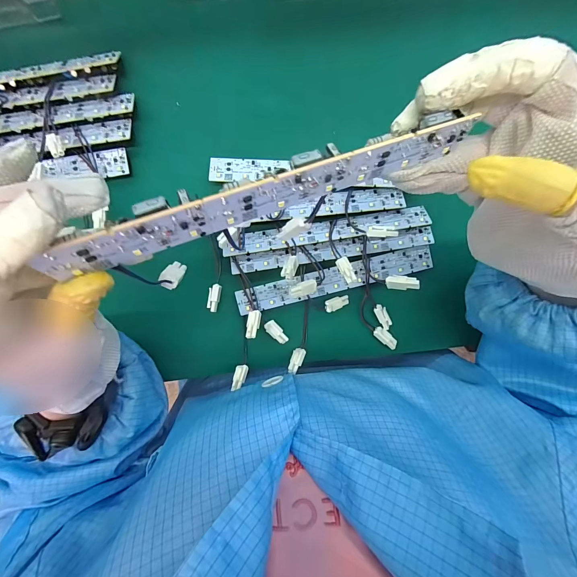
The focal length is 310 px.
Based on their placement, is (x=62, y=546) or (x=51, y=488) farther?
(x=51, y=488)

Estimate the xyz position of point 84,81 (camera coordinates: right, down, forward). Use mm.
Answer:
(-178, -181, 270)

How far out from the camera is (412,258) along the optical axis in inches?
11.82

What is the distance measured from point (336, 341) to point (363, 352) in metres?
0.034

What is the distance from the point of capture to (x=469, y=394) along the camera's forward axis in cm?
25.8

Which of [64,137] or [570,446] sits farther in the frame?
[64,137]

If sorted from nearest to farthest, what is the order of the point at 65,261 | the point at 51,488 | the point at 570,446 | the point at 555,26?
the point at 65,261 → the point at 570,446 → the point at 51,488 → the point at 555,26

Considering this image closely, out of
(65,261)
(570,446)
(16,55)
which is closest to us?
(65,261)

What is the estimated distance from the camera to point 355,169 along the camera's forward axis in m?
0.137

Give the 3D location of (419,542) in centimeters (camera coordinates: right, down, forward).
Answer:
(6.3, 12.2, 14.9)

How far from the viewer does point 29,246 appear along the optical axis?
9.7 centimetres

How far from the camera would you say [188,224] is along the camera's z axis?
12.4 centimetres

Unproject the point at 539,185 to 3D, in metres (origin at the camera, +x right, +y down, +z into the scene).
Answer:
(0.099, -0.041, 0.122)

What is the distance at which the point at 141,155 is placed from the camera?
11.36 inches

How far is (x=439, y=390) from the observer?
27.3 centimetres

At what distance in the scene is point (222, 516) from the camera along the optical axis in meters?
0.145

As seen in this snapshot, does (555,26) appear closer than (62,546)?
No

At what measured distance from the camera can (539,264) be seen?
162 millimetres

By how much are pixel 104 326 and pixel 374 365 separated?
11.33 inches

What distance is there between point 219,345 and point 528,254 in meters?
0.272

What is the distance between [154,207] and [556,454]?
0.279 m

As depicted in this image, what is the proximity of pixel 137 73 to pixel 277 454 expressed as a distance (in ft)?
1.087

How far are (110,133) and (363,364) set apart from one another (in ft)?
1.127
